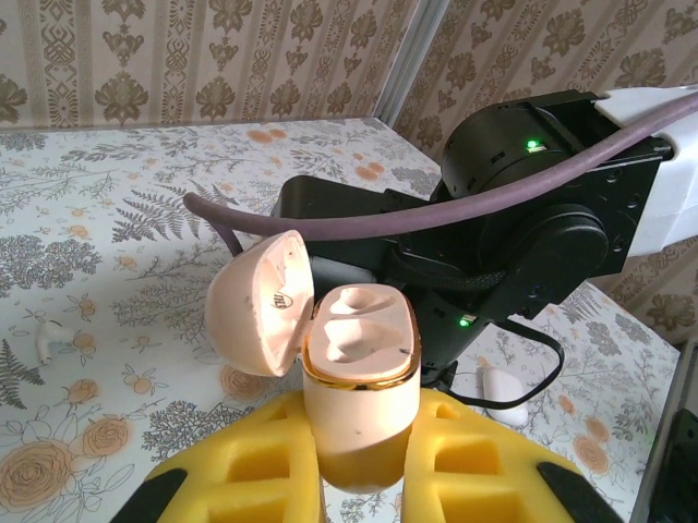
Operator: Could you estimate how far the lid located at (x=262, y=300) is from the camera?
Robot: 7.4 centimeters
Operator: Check whether the spot at pixel (x=47, y=491) lies at a greater depth than the charging case located at (x=360, y=380). Reply YES or NO.
Robot: YES
Operator: camera to the spot at pixel (x=610, y=327) longer than camera to the spot at pixel (x=82, y=53)? Reply YES or NO.
Robot: YES
Operator: Need depth of the spot at pixel (x=293, y=111) from the camera.
Robot: 80.2 centimeters
Operator: I want to know how far the spot at pixel (x=80, y=229) is from the camera.
Robot: 40.9 centimeters
Operator: What is the depth value of the spot at pixel (x=644, y=238)?
Robot: 17.8 centimeters
Operator: Find the distance between the spot at pixel (x=51, y=317) and the camera.
Robot: 33.4 centimeters
